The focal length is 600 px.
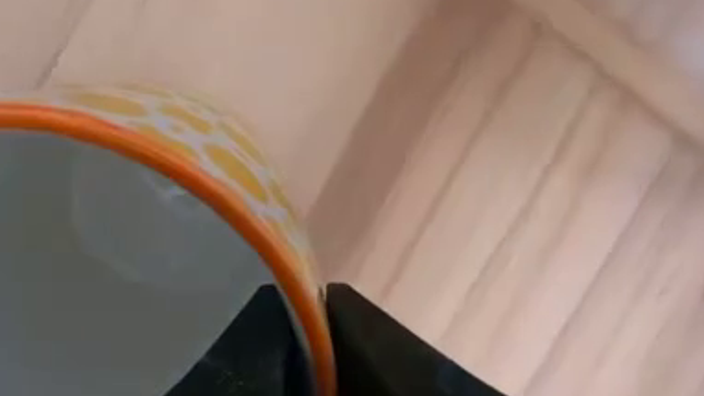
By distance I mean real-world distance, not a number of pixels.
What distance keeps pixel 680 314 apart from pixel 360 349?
0.30 meters

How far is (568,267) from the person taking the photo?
30.4cm

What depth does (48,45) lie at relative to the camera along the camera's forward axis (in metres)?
0.20

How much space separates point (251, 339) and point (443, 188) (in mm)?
200

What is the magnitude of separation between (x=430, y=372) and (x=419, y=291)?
20.3 centimetres

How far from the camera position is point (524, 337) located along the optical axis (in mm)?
300

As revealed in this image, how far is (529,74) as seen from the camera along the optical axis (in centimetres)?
28.1

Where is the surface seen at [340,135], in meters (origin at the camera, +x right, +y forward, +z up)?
(-0.006, 0.250, 0.026)

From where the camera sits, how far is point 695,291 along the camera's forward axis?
0.34 meters

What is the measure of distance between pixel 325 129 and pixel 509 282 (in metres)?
0.12

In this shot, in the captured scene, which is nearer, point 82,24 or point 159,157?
point 159,157

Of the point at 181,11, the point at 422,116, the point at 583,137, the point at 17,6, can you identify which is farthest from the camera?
the point at 583,137

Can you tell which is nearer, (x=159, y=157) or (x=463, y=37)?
(x=159, y=157)

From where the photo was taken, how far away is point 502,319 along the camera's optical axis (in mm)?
294

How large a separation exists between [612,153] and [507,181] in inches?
2.24

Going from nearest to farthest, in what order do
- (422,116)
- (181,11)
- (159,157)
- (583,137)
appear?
(159,157)
(181,11)
(422,116)
(583,137)

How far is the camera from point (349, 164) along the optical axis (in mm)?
253

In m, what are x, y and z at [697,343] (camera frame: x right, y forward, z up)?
(0.177, 0.341, -0.076)

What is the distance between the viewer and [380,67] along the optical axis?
9.95 inches

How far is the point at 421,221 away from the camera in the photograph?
0.887 feet

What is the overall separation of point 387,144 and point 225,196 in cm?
18.3

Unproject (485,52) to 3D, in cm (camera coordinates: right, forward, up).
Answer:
(5.6, 27.1, 6.2)
